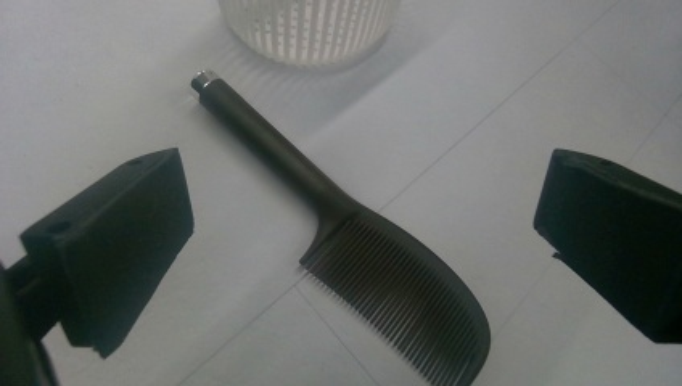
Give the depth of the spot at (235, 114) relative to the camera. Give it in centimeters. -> The camera is 19.0 cm from the spot at (235, 114).
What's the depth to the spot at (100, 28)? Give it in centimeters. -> Its depth is about 21.6 cm.
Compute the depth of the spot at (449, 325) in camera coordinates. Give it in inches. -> 7.2 in.
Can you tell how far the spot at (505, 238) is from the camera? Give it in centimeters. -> Depth: 21.1 cm.
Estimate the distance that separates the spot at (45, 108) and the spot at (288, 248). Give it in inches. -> About 6.1 in apart.
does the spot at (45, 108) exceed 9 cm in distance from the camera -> Yes
